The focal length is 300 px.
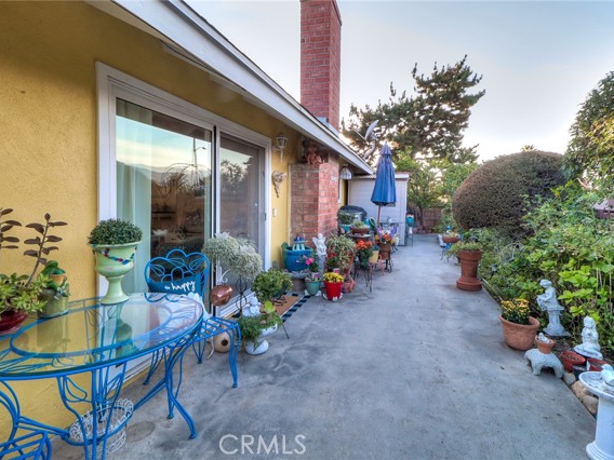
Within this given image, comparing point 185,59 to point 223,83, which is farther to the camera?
point 223,83

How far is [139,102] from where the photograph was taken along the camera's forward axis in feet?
8.27

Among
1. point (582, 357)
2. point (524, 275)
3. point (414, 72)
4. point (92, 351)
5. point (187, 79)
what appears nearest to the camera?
point (92, 351)

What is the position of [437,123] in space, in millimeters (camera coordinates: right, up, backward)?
(8012, 6545, -18411)

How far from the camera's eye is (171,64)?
2.78 m

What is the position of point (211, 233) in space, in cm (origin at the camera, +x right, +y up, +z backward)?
(-108, -4, -349)

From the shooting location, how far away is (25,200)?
69.8 inches

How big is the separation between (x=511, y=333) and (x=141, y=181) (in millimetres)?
3764

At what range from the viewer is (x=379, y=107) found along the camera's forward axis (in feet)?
62.9

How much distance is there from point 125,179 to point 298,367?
212 cm

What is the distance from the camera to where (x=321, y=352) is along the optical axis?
298cm

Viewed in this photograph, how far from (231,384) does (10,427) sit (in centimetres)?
126

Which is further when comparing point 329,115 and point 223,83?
point 329,115

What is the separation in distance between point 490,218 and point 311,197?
3.31m

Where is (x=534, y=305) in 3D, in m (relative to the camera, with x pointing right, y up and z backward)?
(2.99, -0.98, -3.90)

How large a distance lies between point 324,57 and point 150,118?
4.32 m

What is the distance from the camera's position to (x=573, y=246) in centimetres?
313

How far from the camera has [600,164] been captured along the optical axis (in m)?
3.04

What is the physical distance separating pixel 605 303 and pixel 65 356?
168 inches

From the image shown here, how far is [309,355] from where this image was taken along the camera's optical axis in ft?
9.57

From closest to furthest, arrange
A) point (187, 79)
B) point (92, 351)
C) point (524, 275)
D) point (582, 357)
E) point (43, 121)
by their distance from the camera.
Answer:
1. point (92, 351)
2. point (43, 121)
3. point (582, 357)
4. point (187, 79)
5. point (524, 275)

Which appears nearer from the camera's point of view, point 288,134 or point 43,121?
point 43,121

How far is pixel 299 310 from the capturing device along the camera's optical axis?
13.7ft
